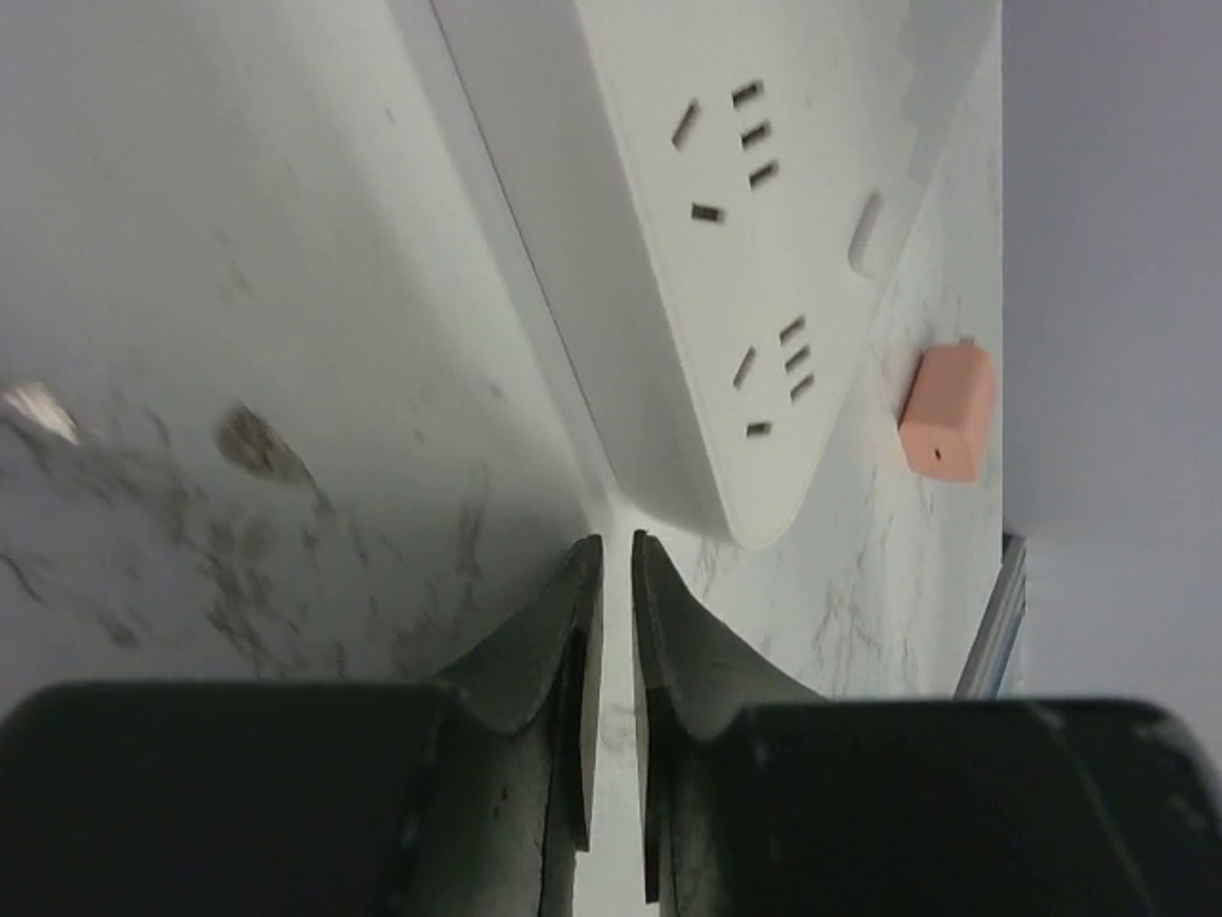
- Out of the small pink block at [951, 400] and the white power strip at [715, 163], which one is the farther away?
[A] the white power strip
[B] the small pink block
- B
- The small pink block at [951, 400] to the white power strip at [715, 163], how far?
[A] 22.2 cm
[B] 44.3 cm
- A
